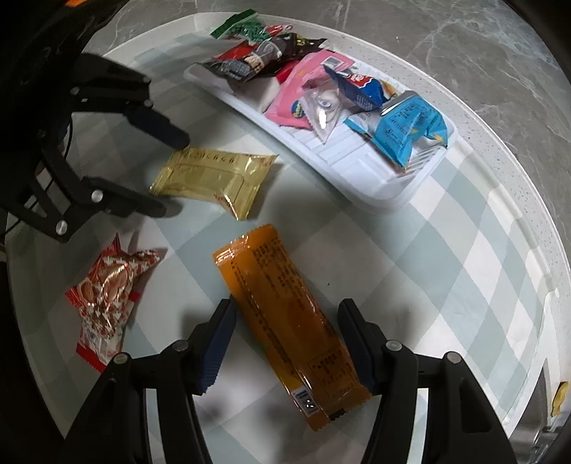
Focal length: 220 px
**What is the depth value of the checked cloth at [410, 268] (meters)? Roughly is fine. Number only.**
0.14

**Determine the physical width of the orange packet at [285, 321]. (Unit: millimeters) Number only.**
38

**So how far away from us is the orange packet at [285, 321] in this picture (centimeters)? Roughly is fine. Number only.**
11

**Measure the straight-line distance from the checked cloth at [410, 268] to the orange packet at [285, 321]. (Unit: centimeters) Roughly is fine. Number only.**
10

